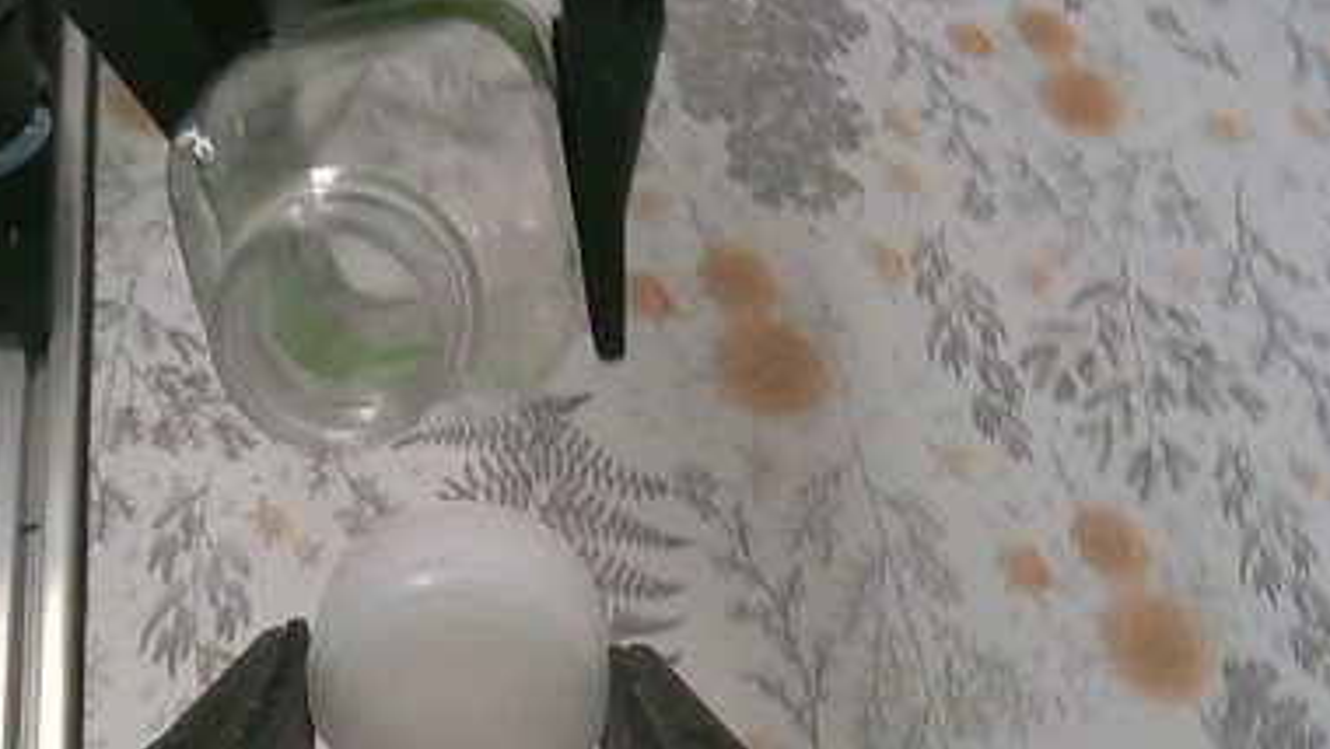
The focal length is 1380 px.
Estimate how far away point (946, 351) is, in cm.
54.6
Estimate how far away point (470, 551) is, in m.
0.14
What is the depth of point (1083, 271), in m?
0.57
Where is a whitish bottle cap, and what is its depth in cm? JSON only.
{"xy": [460, 656], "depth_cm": 14.1}
